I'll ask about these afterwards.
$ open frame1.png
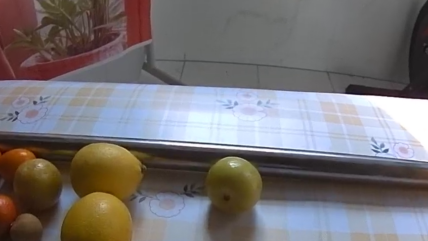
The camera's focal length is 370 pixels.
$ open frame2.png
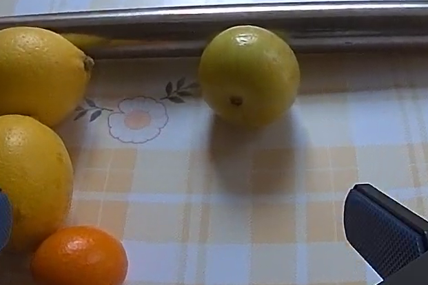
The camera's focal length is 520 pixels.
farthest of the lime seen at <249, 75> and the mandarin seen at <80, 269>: The lime
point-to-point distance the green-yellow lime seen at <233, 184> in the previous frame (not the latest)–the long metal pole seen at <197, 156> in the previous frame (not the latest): 58 millimeters
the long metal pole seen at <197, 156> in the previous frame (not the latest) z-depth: 342 millimeters
